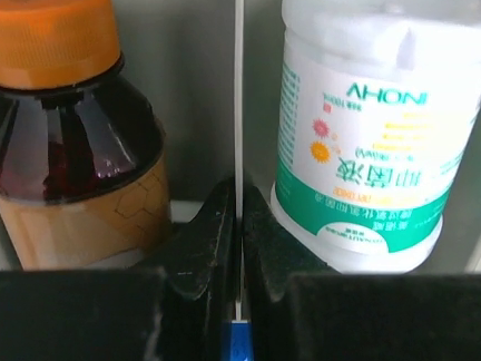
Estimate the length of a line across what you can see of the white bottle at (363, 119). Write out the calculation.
Physical span ≈ 5.0 cm
Opposite edges: (281, 115), (472, 126)
Span in the image = sqrt((472 - 281)^2 + (126 - 115)^2) = 191 px
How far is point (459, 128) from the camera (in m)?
0.109
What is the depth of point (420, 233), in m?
0.130
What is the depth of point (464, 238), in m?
0.160
